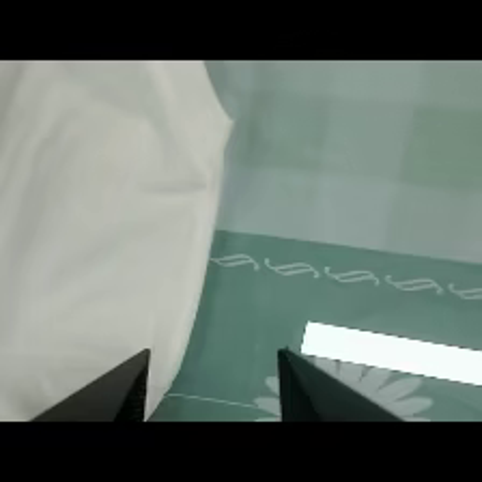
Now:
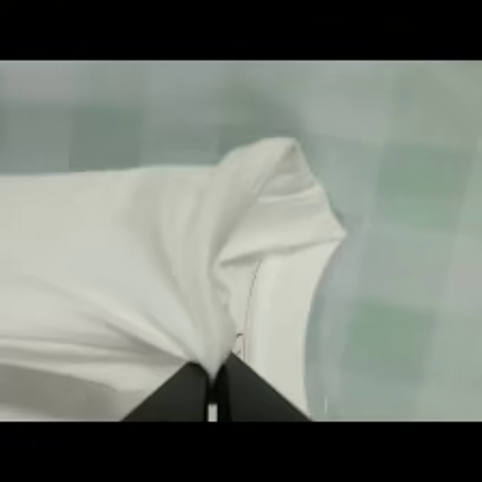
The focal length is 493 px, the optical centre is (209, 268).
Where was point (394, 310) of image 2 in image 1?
out of view
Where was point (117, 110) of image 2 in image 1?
out of view
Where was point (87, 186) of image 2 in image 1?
out of view
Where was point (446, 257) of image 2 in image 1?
out of view
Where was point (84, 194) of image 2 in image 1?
out of view
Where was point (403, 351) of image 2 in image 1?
out of view
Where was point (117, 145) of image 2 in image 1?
out of view
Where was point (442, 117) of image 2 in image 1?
out of view
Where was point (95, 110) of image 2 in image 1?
out of view
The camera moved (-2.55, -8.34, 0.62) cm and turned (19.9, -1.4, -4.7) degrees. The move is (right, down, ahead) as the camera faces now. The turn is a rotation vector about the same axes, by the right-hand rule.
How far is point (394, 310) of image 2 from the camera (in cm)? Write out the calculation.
In image 1: out of view, so can't triangulate
Estimated depth ≈ 25.0 cm
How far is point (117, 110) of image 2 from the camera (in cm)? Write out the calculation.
In image 1: out of view, so can't triangulate
Estimated depth ≈ 25.9 cm
